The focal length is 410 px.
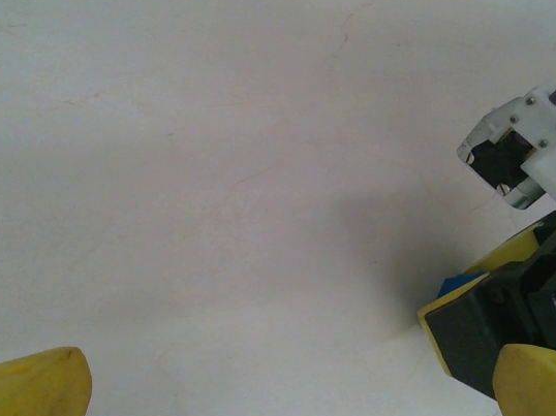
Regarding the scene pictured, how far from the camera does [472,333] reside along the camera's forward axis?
0.180 meters

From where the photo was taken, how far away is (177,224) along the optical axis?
21.4cm

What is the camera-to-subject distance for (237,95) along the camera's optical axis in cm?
24.4

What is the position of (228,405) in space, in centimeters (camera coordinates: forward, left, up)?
(20.0, 2.4, -9.8)

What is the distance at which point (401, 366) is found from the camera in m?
0.236

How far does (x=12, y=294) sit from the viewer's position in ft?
0.598

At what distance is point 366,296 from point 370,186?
0.229 feet

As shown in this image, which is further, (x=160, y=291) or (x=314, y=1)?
(x=314, y=1)

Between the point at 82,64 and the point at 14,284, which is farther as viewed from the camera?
the point at 82,64

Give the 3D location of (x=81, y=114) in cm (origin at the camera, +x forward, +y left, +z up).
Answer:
(21.2, 10.2, 4.9)

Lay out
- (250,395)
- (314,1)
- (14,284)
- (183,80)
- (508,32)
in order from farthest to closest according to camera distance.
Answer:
(508,32) → (314,1) → (183,80) → (250,395) → (14,284)

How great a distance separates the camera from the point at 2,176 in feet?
0.632

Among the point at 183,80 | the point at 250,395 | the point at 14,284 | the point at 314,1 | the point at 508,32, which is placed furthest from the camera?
the point at 508,32

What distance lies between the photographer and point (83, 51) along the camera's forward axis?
0.220m

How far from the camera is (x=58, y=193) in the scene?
0.653 ft

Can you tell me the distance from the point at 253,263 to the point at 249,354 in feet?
0.156

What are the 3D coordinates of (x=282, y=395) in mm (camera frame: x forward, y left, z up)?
(210, -2, -98)

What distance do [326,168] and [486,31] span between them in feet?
0.676

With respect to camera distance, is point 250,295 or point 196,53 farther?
point 196,53

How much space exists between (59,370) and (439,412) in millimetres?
227

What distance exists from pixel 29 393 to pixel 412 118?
0.891 ft

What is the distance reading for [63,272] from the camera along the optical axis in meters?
0.191

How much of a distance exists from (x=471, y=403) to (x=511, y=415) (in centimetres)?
18.9
